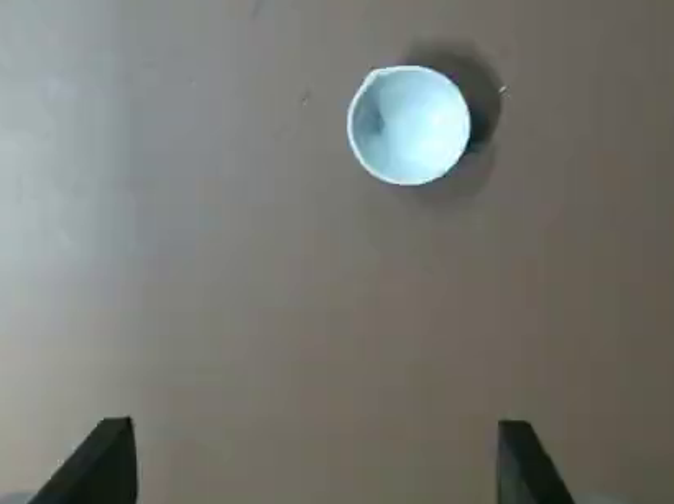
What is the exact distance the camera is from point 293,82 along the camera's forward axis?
1.177 ft

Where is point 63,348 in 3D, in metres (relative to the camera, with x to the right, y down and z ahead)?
(-0.192, 0.067, 0.457)

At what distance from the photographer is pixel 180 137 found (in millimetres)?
381

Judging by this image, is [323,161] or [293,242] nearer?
[323,161]

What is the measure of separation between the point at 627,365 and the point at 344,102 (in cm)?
24.9

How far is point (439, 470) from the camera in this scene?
46.6 centimetres

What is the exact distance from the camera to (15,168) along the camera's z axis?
1.318 feet

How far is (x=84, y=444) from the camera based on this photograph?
5.11 inches

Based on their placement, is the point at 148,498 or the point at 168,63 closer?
the point at 168,63

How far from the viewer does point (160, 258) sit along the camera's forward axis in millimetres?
417

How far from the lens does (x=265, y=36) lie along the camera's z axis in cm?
35.0

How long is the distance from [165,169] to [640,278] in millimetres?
299

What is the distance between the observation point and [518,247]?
0.386 metres

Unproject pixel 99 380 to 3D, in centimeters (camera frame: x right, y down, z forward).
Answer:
(-16.9, 9.1, 46.5)

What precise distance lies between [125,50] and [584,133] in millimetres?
267

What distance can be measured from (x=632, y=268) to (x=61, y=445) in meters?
0.425

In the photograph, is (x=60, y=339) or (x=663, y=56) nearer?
(x=663, y=56)

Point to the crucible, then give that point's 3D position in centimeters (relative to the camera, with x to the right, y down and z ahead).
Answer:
(410,125), at (4.1, -7.2, 35.5)
